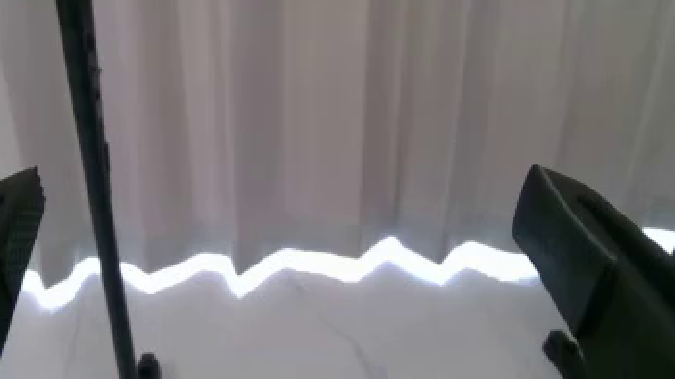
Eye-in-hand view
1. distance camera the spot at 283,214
Looks like 130.3 cm.
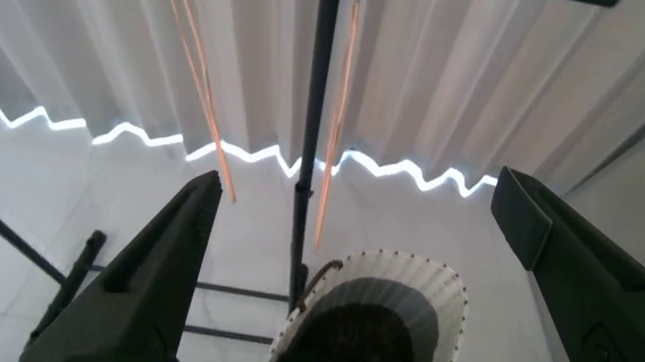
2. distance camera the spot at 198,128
Looks like 141.8 cm.
